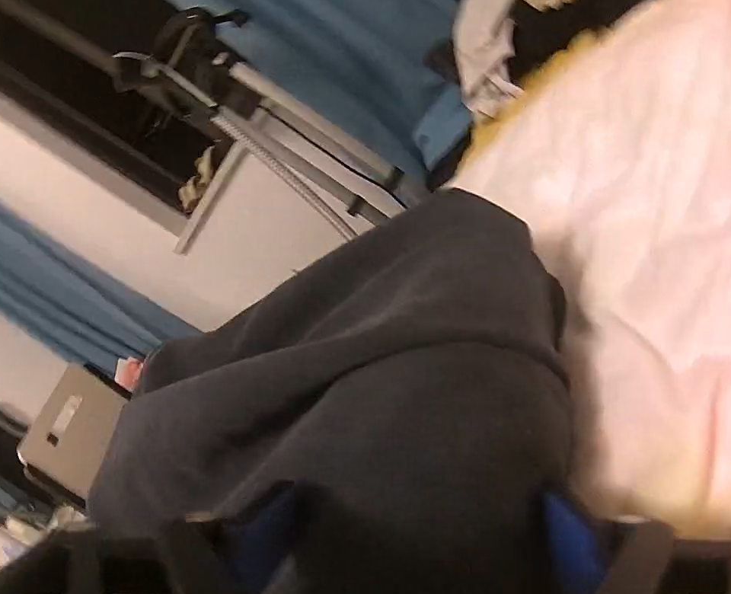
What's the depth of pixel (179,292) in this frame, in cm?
189.0 centimeters

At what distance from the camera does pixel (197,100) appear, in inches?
43.1 inches

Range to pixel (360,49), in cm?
126.8 centimeters

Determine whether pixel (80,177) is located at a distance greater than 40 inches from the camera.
yes

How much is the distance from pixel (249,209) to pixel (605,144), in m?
1.509 meters

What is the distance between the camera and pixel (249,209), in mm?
1665 millimeters

